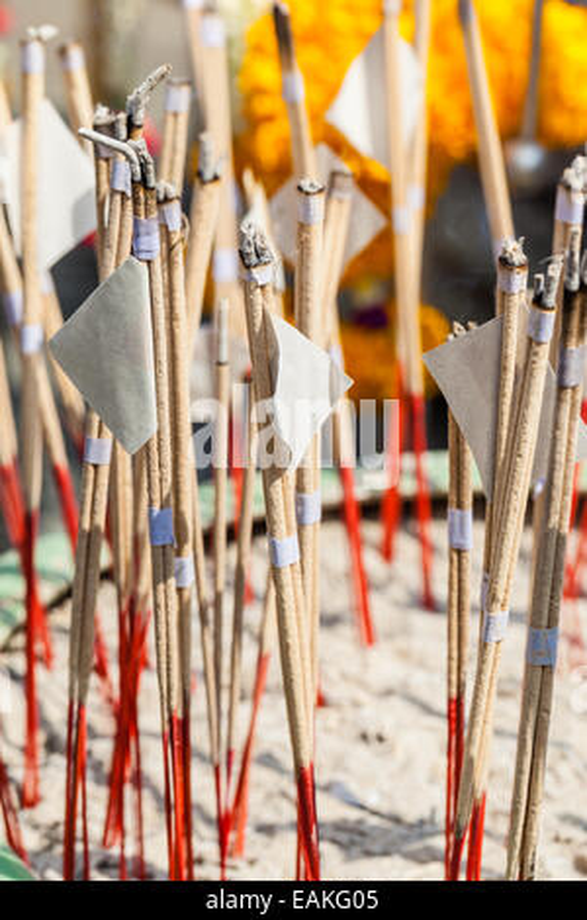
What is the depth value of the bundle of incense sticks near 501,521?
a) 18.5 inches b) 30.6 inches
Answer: a)
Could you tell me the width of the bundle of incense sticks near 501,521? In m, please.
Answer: 0.008 meters.
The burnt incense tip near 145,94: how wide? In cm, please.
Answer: 0.4 centimeters.
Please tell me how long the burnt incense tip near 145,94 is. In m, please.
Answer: 0.017 meters.
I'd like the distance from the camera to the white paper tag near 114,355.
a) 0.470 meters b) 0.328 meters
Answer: a)
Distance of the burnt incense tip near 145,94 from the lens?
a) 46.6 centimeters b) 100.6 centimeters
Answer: a)
